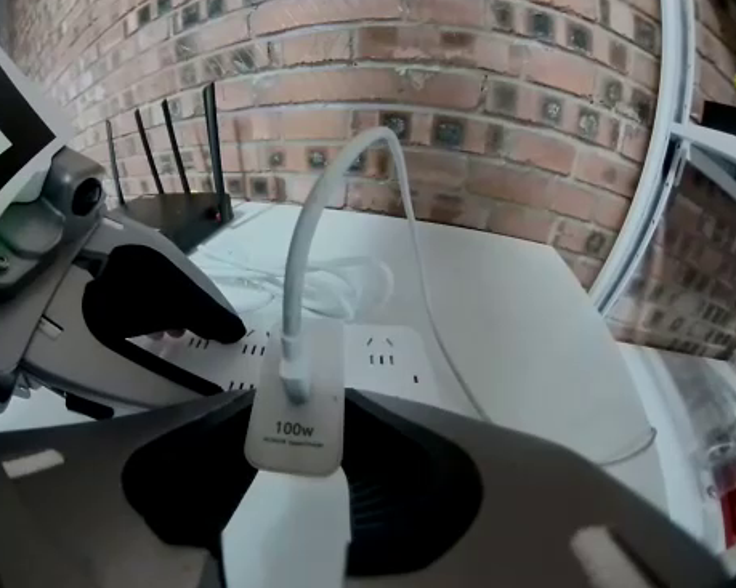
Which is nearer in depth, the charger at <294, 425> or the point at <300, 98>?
The charger at <294, 425> is the nearer one.
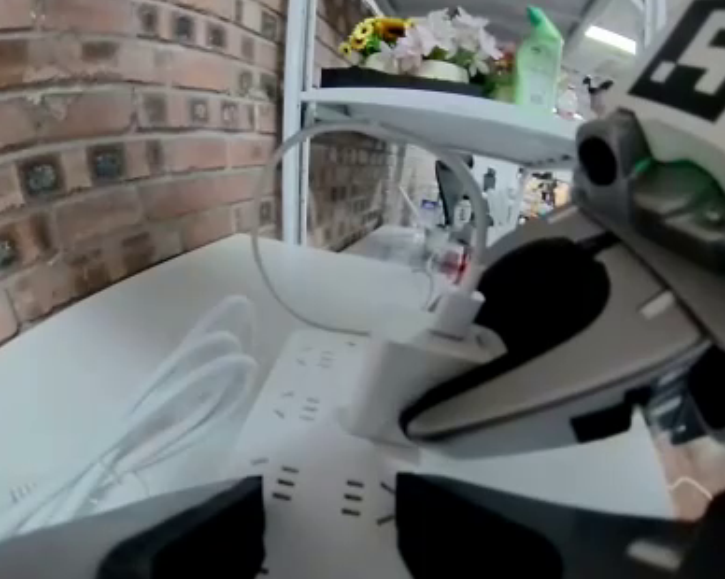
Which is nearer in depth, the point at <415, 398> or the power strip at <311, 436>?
The point at <415, 398> is the nearer one.
